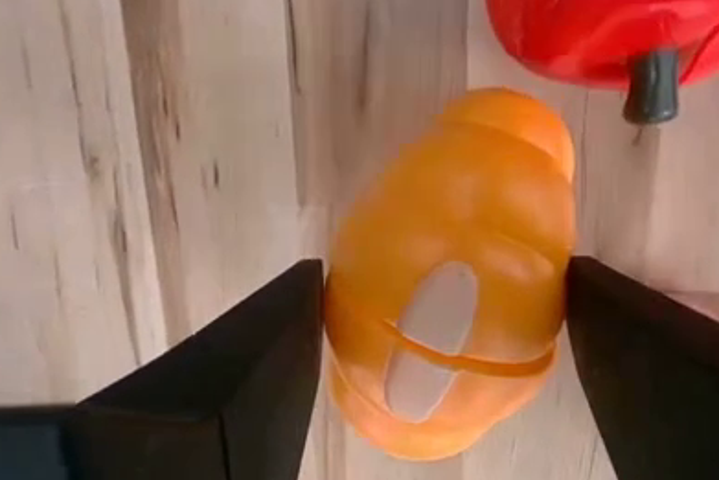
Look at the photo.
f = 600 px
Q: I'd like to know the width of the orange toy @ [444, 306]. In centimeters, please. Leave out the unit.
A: 3.7
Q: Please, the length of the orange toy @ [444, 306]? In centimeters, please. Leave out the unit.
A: 6.5
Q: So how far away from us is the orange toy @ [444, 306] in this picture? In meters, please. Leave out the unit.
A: 0.088
